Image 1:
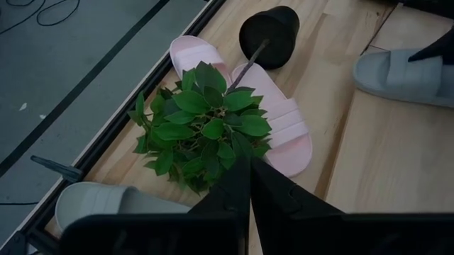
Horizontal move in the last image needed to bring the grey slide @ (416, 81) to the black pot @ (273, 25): left.
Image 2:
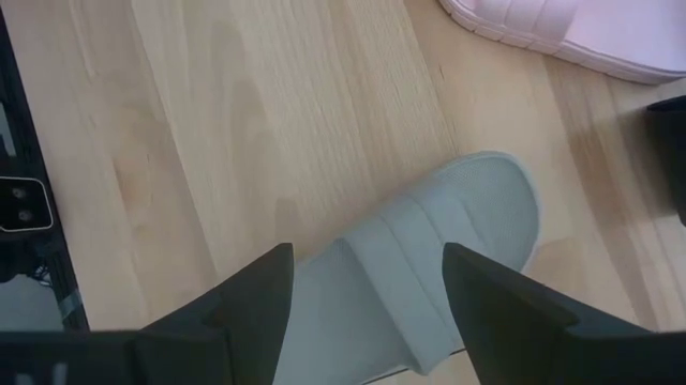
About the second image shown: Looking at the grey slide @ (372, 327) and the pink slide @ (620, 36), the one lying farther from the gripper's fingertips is the pink slide.
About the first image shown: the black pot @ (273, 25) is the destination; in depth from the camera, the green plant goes farther
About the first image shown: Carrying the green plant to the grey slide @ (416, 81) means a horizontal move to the right in the frame.
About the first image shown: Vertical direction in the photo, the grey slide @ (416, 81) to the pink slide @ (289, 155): down.
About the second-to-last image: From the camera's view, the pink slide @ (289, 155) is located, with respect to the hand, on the right.
